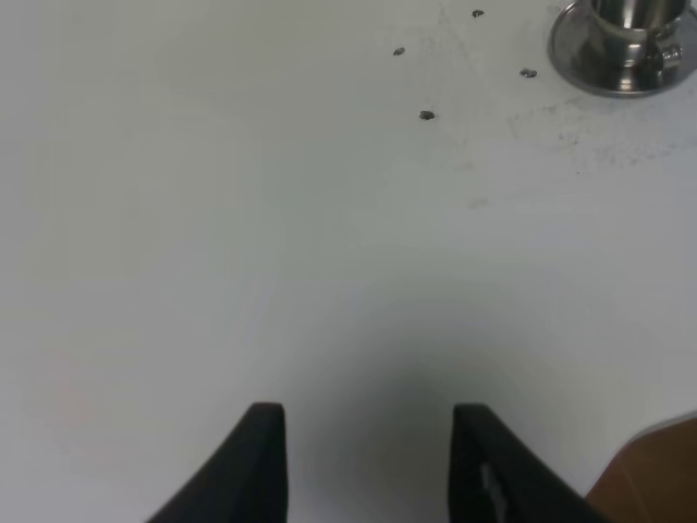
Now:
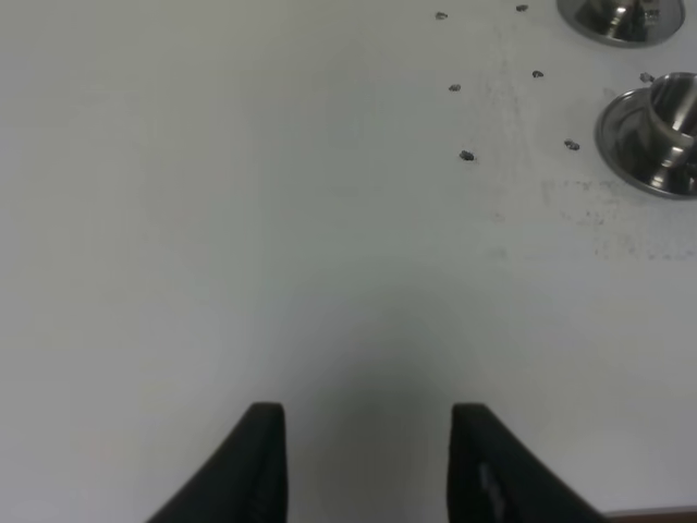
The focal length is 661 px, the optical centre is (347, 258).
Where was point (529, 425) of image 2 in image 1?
[549, 363]
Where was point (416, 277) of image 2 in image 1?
[404, 248]
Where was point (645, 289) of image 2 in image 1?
[635, 195]
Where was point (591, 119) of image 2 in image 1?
[542, 41]
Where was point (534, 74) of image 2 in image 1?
[474, 14]
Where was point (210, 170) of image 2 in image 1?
[181, 201]
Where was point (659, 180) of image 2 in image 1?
[626, 82]
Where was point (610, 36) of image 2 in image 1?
out of view
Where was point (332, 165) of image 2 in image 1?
[297, 162]
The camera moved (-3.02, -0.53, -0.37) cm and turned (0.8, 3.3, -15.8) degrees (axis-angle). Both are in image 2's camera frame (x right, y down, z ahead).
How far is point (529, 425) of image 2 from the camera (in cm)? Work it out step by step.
In image 1: (549, 363)
Lens distortion: small
Corrected for the turn = (549, 363) rotated by (-0.8, -3.3, 15.8) degrees = (472, 416)
Disparity in x = 472 − 529 = -57 px
Pixels from centre = 472 − 347 = 125 px
Depth = (focal length × move right − pixels from centre × move ahead) / disparity = (661 × (-3.02) − 125 × (-0.37)) / (-57) = (-1996.22 − (-46.25)) / (-57) = -1949.97 / (-57) = 34.2 cm
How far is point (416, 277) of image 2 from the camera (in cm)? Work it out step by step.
In image 1: (404, 248)
Lens distortion: small
Corrected for the turn = (404, 248) rotated by (-0.8, -3.3, 15.8) degrees = (366, 268)
Disparity in x = 366 − 416 = -50 px
Pixels from centre = 366 − 347 = 19 px
Depth = (focal length × move right − pixels from centre × move ahead) / disparity = (661 × (-3.02) − 19 × (-0.37)) / (-50) = (-1996.22 − (-7.03)) / (-50) = -1989.19 / (-50) = 39.8 cm
